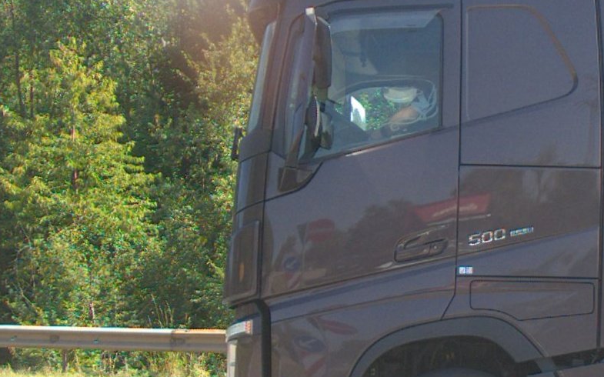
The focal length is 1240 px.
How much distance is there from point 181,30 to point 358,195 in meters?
31.4

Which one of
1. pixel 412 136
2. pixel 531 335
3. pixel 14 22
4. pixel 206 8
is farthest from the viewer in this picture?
pixel 14 22

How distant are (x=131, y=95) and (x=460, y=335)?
30.6m

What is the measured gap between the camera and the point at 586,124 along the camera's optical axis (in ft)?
23.0

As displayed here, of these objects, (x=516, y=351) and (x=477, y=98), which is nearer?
(x=477, y=98)

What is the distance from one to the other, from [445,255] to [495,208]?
0.39m

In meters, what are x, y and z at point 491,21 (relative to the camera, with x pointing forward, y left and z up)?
(7.21, -1.10, 0.93)

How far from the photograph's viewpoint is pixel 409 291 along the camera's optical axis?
7.06m

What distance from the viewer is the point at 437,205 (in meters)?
7.07

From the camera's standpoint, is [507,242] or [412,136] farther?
[412,136]

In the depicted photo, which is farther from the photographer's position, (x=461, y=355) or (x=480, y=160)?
(x=461, y=355)

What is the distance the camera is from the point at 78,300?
74.4ft

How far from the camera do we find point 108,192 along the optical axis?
28.5 m

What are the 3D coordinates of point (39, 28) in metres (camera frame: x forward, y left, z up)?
(36.79, 7.39, 4.32)

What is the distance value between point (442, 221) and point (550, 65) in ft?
3.46

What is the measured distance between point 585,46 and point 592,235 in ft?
3.36

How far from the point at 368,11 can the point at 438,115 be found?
0.72m

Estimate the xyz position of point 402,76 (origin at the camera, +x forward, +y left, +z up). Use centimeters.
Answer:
(943, -76, 81)

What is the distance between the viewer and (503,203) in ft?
23.2

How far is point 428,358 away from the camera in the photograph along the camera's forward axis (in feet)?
25.3

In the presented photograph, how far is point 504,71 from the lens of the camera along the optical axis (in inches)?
280

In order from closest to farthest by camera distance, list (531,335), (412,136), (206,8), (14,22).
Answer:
(531,335) < (412,136) < (206,8) < (14,22)

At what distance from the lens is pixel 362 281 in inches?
282
